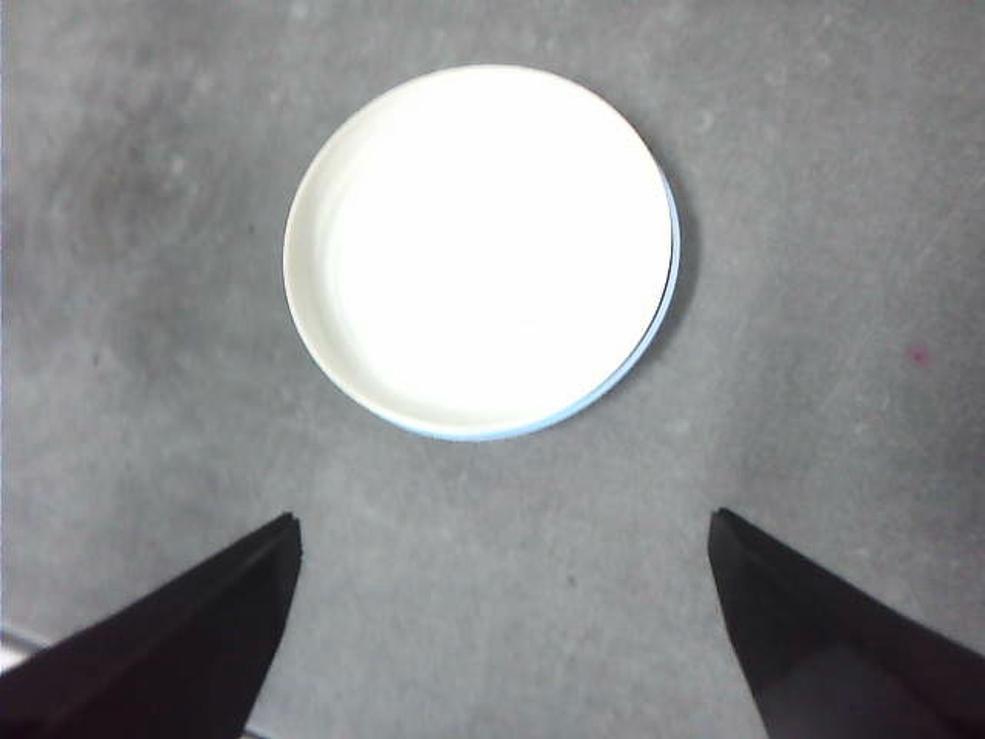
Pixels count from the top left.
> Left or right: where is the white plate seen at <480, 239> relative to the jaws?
Left
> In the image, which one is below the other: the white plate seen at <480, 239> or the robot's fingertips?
The robot's fingertips
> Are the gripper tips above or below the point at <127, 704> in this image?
Above
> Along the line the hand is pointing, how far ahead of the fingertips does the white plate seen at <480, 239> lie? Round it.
11 inches
